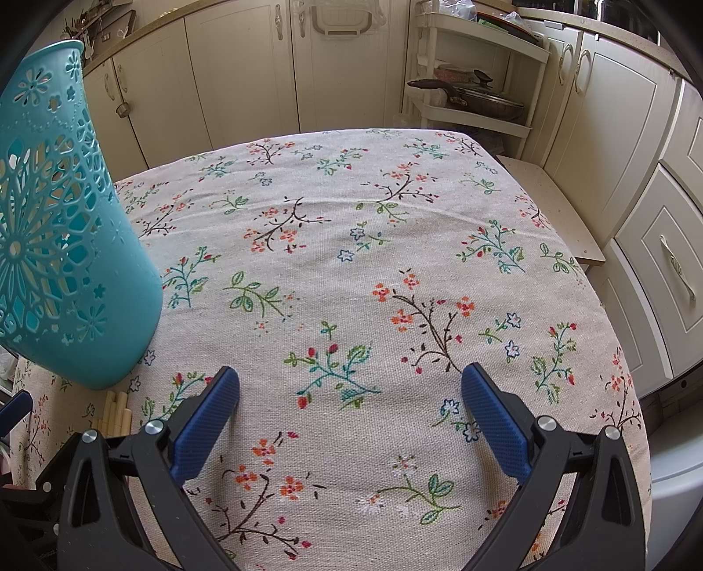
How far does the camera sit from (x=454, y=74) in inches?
21.85

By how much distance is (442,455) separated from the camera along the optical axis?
9.4 cm

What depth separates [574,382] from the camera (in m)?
0.10

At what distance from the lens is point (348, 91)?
721 mm

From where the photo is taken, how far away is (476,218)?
6.74 inches

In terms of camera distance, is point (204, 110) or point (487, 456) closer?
point (487, 456)

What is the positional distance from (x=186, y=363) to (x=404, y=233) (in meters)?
0.14

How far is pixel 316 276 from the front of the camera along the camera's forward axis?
14.6cm

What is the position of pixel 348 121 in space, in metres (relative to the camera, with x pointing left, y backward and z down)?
(0.011, -0.821, -0.627)

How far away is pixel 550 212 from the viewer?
1.491 ft

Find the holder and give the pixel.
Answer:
[57, 229]

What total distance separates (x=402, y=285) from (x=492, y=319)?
5.2 cm

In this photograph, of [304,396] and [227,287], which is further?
[227,287]

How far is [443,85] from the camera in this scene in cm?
50.4

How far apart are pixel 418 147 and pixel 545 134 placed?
0.66 m

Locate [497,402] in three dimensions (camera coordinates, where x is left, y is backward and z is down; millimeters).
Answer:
(-51, -79, 37)

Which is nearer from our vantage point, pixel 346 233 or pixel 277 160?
pixel 346 233

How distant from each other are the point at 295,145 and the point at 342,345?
0.21 metres

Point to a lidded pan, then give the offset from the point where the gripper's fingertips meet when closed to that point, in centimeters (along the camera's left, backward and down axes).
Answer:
[479,99], offset (-33.9, -38.7, -56.1)
